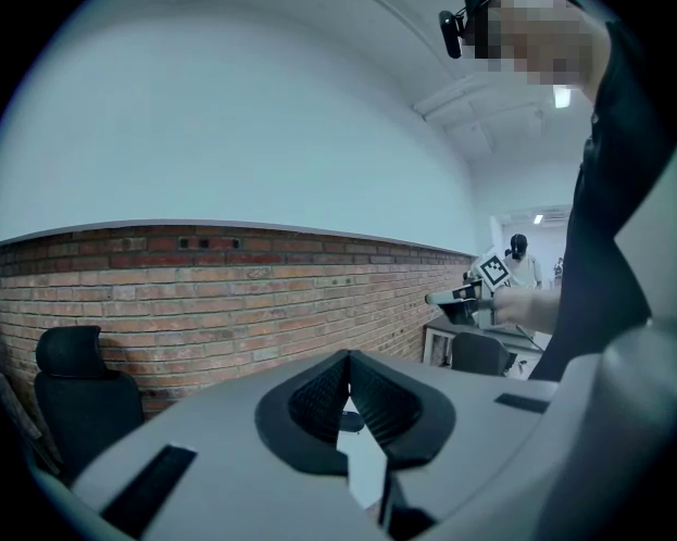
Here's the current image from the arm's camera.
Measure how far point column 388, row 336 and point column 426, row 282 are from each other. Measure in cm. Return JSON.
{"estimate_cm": 63.2}

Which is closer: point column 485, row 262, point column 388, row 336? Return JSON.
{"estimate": "point column 485, row 262"}

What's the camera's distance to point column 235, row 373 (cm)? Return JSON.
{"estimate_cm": 55.5}

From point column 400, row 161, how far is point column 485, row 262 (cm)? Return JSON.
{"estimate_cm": 95.8}

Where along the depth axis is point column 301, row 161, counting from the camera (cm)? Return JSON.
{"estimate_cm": 56.6}

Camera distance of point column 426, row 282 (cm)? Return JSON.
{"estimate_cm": 136.1}

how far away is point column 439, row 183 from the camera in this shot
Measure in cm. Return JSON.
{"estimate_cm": 127.6}

